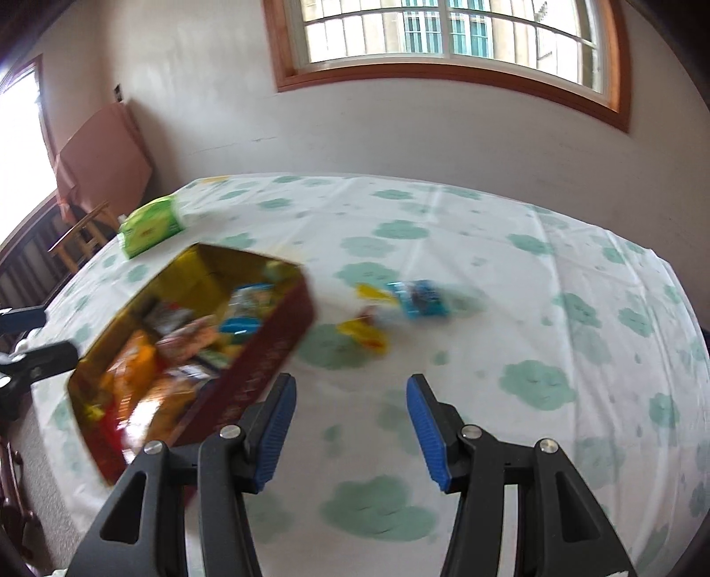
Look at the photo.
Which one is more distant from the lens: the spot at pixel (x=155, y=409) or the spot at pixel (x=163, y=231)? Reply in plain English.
I'd go with the spot at pixel (x=163, y=231).
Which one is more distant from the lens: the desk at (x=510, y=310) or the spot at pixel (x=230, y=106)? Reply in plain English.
I'd go with the spot at pixel (x=230, y=106).
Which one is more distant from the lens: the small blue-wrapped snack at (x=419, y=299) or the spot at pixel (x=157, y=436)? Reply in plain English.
I'd go with the small blue-wrapped snack at (x=419, y=299).
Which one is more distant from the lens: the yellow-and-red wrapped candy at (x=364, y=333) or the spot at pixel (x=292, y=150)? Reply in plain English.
I'd go with the spot at pixel (x=292, y=150).
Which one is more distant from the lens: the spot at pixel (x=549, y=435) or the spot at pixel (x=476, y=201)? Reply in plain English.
I'd go with the spot at pixel (x=476, y=201).
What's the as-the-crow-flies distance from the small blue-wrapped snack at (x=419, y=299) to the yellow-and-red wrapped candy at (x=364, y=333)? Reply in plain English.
The distance is about 56 mm.
